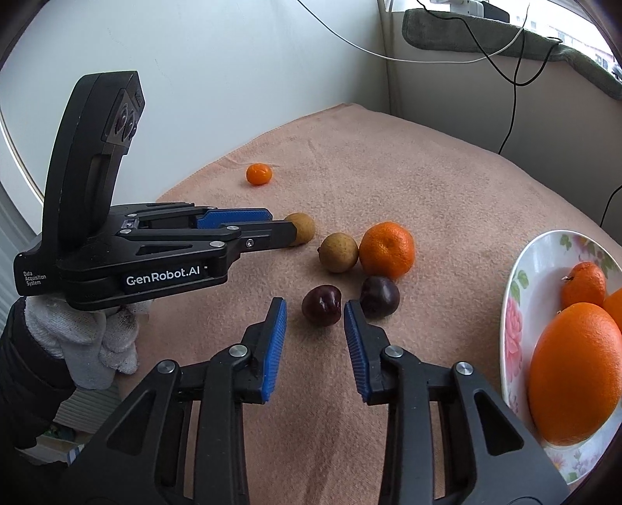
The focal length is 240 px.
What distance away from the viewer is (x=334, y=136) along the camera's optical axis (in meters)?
0.295

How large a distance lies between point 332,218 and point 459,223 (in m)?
0.107

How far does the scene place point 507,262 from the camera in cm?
13.4

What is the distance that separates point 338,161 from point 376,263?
0.155 metres

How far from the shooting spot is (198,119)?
0.247 metres

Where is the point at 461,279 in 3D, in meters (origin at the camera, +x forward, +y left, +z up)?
(0.138, -0.100, -0.023)

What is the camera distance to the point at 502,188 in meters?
0.179

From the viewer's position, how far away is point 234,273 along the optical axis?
0.178m

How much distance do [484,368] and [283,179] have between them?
0.246 m

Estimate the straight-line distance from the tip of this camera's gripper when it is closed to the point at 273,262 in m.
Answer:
0.061

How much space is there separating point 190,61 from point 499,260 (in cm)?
37.0

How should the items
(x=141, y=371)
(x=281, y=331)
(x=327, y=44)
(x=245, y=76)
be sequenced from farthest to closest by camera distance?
(x=327, y=44) → (x=245, y=76) → (x=141, y=371) → (x=281, y=331)

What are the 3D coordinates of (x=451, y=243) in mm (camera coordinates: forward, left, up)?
(157, -104, 1)

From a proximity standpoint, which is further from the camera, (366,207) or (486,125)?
(486,125)

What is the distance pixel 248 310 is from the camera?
6.08 inches

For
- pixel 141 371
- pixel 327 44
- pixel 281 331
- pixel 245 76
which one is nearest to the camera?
pixel 281 331

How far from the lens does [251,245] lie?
136 millimetres

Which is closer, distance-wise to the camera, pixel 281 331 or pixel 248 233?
pixel 281 331

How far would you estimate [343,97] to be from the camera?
1.213 ft

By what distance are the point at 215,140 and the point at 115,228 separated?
0.227m

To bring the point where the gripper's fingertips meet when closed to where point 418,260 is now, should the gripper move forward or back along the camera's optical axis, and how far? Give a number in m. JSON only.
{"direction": "forward", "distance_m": 0.027}

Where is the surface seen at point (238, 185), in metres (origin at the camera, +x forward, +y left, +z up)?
(0.258, 0.084, 0.068)

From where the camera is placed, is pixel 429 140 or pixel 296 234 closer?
pixel 296 234

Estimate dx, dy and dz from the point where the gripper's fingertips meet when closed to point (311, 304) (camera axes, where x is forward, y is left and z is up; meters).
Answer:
(0.002, 0.002, 0.004)

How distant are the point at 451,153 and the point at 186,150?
0.325m

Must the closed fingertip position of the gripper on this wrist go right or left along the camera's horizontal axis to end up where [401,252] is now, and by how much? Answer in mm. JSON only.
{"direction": "right", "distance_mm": 51}

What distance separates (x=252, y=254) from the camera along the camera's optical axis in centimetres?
18.5
